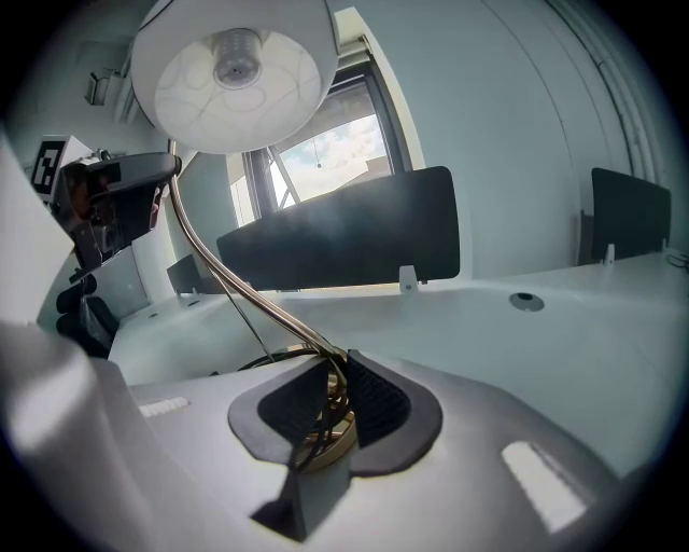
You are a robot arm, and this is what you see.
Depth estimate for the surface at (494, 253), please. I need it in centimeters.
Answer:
33.2 centimeters
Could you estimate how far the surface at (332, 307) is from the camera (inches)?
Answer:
14.7 inches
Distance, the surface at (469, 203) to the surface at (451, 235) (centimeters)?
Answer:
12.8 centimeters
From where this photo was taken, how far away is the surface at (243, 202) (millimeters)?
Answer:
780 millimeters
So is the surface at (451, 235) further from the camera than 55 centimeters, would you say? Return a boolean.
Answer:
False
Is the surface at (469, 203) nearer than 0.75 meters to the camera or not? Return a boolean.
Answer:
True
